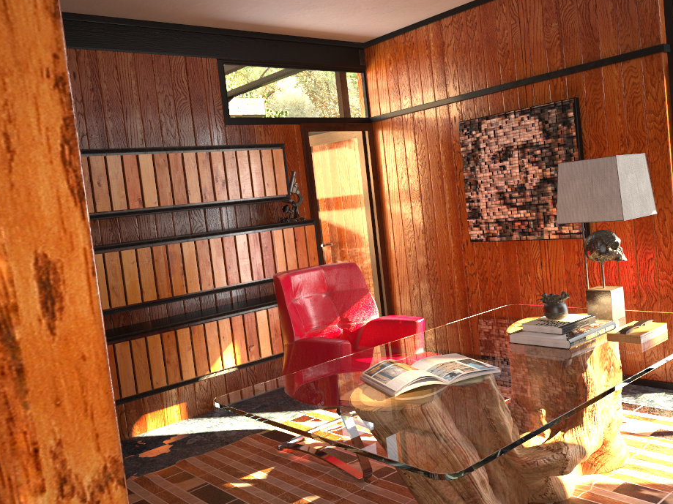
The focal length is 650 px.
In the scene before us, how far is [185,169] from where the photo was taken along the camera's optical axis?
13.0 ft

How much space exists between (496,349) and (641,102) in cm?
197

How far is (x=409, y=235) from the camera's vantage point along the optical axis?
523cm

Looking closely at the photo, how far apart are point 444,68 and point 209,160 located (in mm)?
1875

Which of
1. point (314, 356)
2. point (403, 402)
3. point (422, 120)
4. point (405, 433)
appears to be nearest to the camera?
point (405, 433)

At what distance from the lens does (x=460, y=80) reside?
4632 millimetres

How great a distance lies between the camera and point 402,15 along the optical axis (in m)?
4.63

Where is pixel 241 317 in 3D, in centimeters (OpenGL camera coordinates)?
(-61, -42, -419)

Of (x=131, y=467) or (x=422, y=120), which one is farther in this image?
(x=422, y=120)

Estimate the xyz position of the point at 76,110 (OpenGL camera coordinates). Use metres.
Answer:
(-1.54, 0.84, -3.86)

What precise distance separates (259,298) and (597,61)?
2.66 m

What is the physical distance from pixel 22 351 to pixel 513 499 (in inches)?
96.2

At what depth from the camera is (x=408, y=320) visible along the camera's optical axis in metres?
3.36

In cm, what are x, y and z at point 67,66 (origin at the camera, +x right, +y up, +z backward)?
(-20, 14, -48)

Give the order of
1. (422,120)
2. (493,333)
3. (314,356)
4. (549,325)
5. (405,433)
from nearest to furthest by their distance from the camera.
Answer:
(405,433) → (549,325) → (493,333) → (314,356) → (422,120)

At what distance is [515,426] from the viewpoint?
178 centimetres

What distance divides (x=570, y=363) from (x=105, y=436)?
6.86 ft

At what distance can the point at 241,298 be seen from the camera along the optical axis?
15.0 feet

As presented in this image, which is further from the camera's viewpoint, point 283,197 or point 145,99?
point 283,197

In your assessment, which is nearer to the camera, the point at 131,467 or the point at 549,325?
the point at 549,325

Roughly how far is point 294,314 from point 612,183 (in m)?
1.66

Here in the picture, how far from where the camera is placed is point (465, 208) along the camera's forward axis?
4759 millimetres

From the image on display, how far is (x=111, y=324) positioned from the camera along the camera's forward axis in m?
3.98
